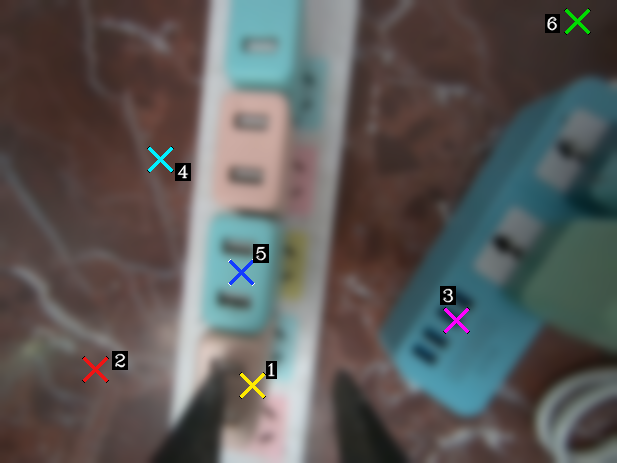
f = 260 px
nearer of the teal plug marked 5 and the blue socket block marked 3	the teal plug
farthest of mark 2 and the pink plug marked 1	mark 2
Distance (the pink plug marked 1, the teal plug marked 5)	3.9 cm
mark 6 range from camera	16.8 cm
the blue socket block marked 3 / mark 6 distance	17.2 cm
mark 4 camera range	16.7 cm
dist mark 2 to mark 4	14.8 cm
